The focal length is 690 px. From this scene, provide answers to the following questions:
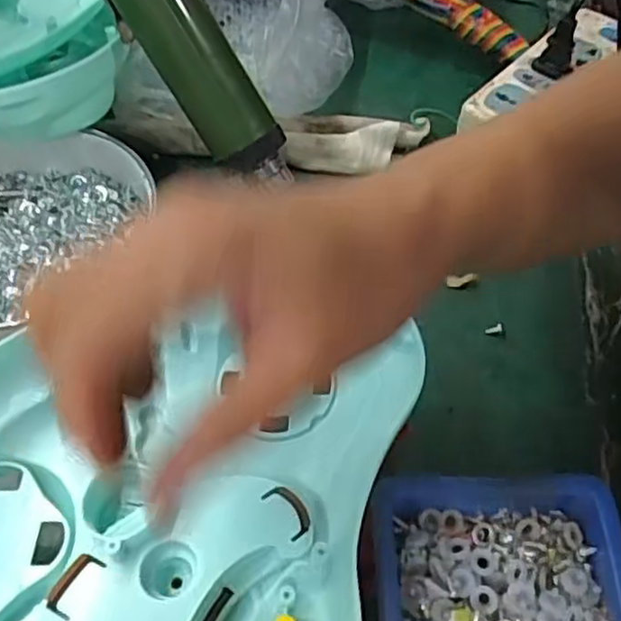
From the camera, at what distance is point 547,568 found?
26.0cm

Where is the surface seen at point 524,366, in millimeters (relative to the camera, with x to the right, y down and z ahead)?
(115, 30, 370)

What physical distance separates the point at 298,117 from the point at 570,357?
0.228 metres

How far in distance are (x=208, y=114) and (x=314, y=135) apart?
9.4cm

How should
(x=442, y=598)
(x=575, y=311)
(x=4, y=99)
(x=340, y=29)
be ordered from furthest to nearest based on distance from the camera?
(x=340, y=29)
(x=575, y=311)
(x=4, y=99)
(x=442, y=598)

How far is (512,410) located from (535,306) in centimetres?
6.8

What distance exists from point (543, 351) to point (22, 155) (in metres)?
0.312

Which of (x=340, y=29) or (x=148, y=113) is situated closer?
(x=148, y=113)

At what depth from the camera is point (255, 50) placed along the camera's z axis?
402 millimetres

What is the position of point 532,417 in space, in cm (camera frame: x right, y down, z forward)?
(11.3, 5.4, 35.2)

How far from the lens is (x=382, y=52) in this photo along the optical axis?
0.501 metres

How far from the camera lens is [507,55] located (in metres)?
0.473

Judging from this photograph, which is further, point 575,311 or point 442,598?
point 575,311

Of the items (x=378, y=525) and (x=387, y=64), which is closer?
(x=378, y=525)

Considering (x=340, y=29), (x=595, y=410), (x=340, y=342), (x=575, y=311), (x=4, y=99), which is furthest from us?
(x=340, y=29)

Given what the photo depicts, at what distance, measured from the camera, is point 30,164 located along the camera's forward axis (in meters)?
0.402

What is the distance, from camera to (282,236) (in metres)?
0.196

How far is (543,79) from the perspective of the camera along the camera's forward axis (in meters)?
0.445

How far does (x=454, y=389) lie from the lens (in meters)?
0.359

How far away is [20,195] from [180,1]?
0.141 metres

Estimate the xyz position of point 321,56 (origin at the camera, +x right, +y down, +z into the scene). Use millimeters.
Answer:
(8, -174, 463)

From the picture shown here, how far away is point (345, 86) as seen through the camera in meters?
0.479

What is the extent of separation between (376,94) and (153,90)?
16.6 centimetres
